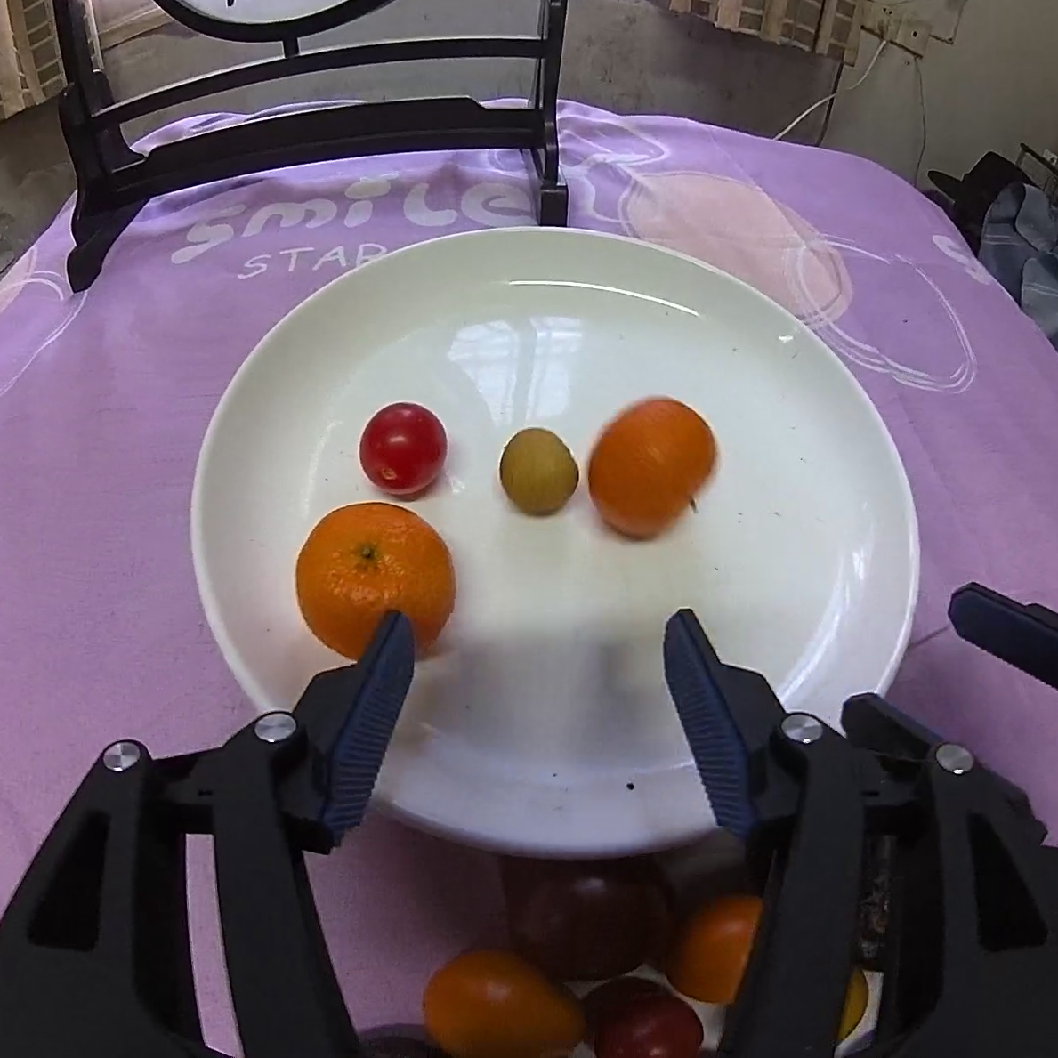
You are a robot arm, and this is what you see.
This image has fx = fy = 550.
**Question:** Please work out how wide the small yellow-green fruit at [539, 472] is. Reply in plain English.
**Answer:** I'd put it at 1.1 in.

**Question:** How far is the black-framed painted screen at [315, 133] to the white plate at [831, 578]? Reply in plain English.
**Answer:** It's about 15.6 in.

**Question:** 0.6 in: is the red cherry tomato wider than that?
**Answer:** yes

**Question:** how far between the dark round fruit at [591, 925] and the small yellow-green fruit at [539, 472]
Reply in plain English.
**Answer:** Roughly 5.2 in.

